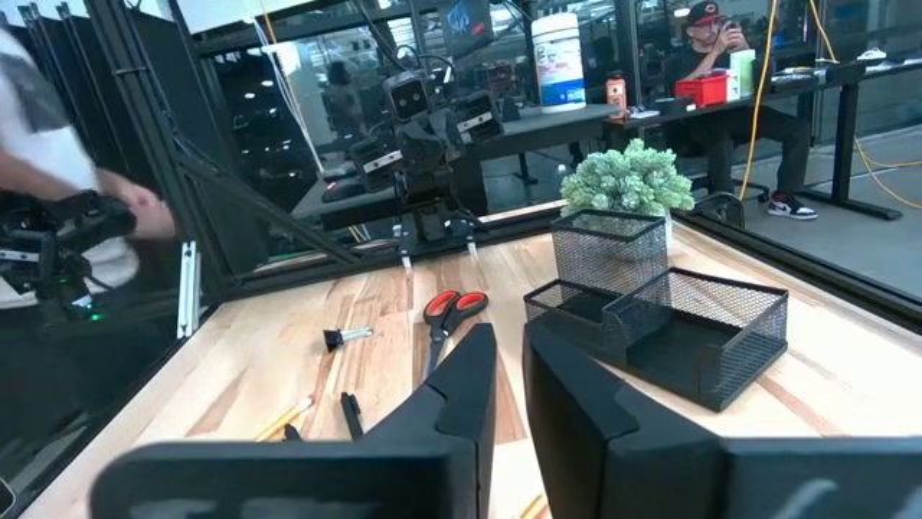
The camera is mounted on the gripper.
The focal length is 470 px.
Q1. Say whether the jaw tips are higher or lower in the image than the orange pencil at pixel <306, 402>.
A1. Higher.

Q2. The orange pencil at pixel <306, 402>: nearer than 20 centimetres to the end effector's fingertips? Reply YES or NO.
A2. NO.

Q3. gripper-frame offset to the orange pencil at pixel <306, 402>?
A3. Left 16.4 centimetres, then down 22.1 centimetres, then forward 26.2 centimetres.

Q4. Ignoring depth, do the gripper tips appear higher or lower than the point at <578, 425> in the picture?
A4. Higher.

